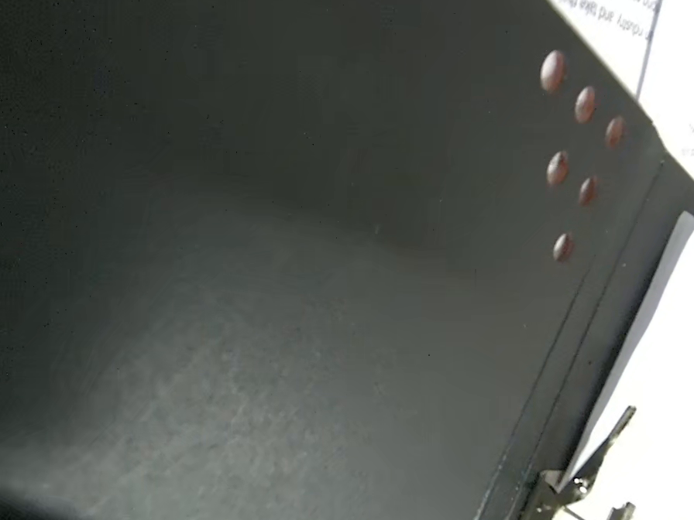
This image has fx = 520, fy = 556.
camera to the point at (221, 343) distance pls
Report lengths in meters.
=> Relative to the camera, the point at (221, 343) sits at a depth of 0.08 m.
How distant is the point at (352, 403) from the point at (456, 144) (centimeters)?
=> The point at (456, 144) and the point at (352, 403) are 5 cm apart.
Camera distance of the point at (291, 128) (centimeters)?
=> Seen from the camera, the point at (291, 128) lies at a depth of 8 cm.
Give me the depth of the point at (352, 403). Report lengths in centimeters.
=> The depth of the point at (352, 403) is 10 cm.
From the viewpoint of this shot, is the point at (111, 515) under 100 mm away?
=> yes
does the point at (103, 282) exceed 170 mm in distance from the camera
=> no
